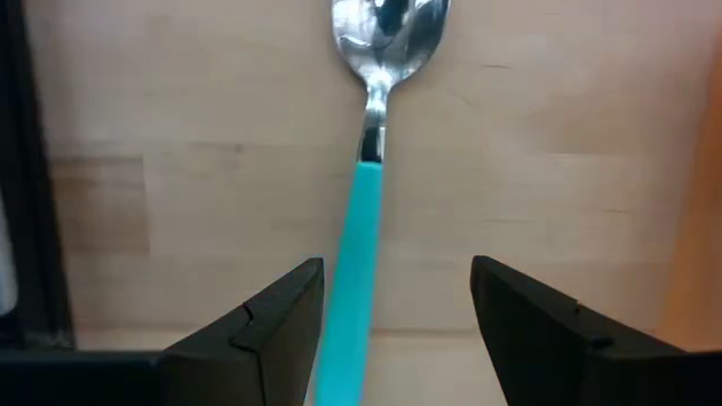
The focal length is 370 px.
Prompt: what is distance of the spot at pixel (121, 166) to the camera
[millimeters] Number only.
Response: 152

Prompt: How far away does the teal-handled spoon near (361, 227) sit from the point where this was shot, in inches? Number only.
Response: 5.7

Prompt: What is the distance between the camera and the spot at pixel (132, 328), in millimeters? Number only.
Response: 160

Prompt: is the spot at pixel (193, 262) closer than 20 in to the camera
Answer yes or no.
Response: yes

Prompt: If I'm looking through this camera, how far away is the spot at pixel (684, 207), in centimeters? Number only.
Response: 15.7

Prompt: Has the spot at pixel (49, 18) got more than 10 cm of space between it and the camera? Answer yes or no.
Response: yes

